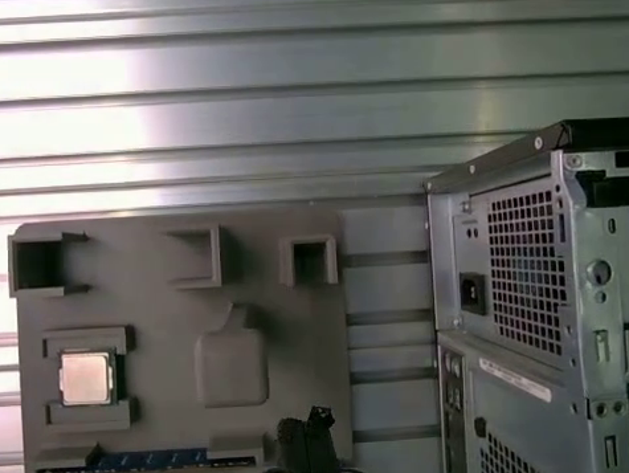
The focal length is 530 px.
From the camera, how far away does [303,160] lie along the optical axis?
0.365 meters

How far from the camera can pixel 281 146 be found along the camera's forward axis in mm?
363

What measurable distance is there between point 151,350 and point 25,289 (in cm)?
8.9

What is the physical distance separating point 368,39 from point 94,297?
260 millimetres

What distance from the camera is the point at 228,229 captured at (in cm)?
35.4

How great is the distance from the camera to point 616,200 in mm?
203

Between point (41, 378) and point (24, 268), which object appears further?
point (41, 378)

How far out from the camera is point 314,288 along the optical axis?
14.01 inches

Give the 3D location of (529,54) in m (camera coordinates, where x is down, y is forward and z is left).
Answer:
(-0.129, 0.383, -0.151)

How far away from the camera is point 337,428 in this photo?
0.355 m

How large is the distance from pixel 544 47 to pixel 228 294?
0.929ft

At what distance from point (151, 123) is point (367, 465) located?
27.8cm

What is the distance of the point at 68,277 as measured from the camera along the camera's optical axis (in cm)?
33.9

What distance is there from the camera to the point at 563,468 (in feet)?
0.702

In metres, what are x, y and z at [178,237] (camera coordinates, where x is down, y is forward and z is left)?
(0.001, 0.346, 0.091)

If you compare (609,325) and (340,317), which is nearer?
(609,325)

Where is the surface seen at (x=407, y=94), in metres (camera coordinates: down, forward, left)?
(-0.099, 0.373, -0.064)

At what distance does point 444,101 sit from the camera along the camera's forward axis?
375 millimetres

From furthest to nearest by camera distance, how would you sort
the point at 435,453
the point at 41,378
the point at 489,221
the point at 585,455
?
the point at 435,453 > the point at 41,378 > the point at 489,221 > the point at 585,455

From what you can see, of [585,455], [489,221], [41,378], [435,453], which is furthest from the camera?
[435,453]

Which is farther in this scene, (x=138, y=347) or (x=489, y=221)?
(x=138, y=347)

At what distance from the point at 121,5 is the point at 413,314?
0.297 m

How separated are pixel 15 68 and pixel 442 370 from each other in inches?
14.07
